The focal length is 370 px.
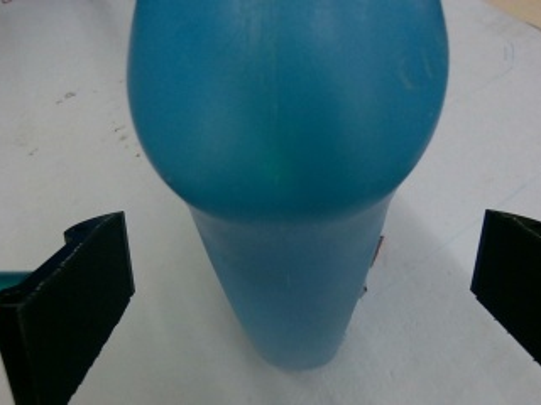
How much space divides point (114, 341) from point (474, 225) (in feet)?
0.693

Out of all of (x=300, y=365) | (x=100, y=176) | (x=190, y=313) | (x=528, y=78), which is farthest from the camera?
(x=528, y=78)

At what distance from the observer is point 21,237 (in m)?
0.229

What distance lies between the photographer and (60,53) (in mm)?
324

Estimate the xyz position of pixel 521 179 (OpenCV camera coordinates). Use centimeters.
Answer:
(15.4, -1.4, 22.8)

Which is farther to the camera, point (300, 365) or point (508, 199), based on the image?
point (508, 199)

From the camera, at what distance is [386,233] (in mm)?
216

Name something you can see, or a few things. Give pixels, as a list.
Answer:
- blue bottle (284, 193)

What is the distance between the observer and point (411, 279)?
0.201 meters

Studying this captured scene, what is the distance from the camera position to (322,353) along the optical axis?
6.08 inches

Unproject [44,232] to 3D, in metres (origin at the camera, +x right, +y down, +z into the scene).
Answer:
(-0.144, 0.019, 0.230)

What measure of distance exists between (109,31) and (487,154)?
33.2 centimetres

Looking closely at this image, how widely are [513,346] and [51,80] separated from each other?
37.3 centimetres

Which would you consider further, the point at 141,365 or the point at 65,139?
the point at 65,139

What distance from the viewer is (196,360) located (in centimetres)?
18.6

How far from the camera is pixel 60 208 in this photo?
0.238m

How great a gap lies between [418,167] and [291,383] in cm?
15.1

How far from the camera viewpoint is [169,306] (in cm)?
20.1
